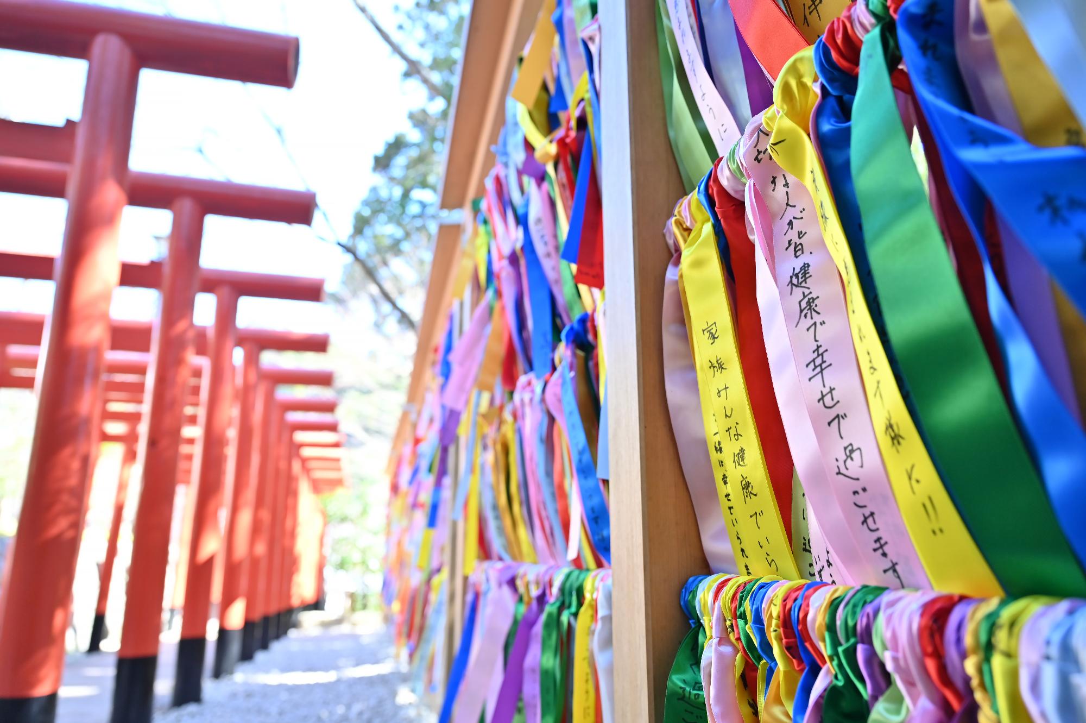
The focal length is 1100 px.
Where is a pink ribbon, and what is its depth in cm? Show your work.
Location: (828, 376)
Endpoints: (757, 118), (887, 584)
Span in pixels = sqrt((887 - 757)**2 + (584 - 118)**2) = 484 px
Real span ~ 31.5 cm
Depth = focal length * real span / span in pixels = 1100 * 31.5 / 484 = 71.6 cm
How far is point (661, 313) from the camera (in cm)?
95.6
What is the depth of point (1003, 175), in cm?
56.2
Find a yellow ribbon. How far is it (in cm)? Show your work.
Location: (872, 360)
Endpoints: (781, 74), (959, 591)
Span in pixels = sqrt((959 - 781)**2 + (591 - 74)**2) = 547 px
Real span ~ 32.2 cm
Depth = focal length * real span / span in pixels = 1100 * 32.2 / 547 = 64.8 cm
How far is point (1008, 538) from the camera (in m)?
0.579
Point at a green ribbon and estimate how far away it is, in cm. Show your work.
Location: (845, 657)
Endpoints: (840, 722), (858, 588)
Span in pixels = sqrt((858 - 840)**2 + (722 - 588)**2) = 135 px
Real span ~ 8.1 cm
Depth = focal length * real span / span in pixels = 1100 * 8.1 / 135 = 66.0 cm
